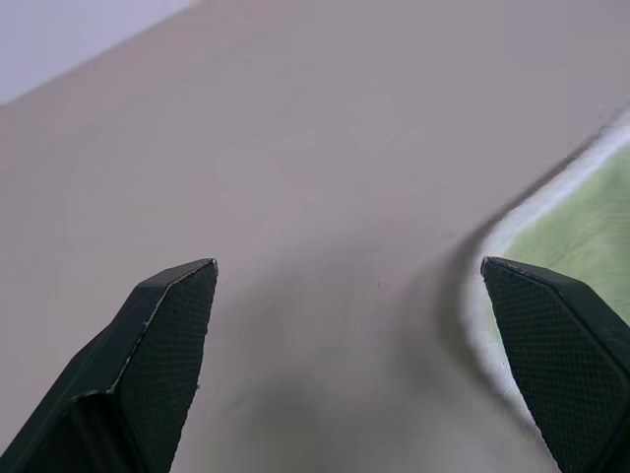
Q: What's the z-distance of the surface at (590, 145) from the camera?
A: About 7.6 inches from the camera.
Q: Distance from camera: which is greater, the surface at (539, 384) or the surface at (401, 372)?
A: That would be the surface at (401, 372).
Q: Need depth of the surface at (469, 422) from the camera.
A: About 4.7 inches from the camera.
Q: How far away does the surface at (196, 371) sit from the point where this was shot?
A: 3.4 inches, roughly.
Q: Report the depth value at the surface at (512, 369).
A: Roughly 3.5 inches from the viewpoint.
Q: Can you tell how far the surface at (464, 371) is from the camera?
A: Its depth is about 5.5 inches.
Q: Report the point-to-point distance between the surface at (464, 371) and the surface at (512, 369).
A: Estimated: 2.2 inches.
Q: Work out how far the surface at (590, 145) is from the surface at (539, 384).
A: Looks like 6.6 inches.
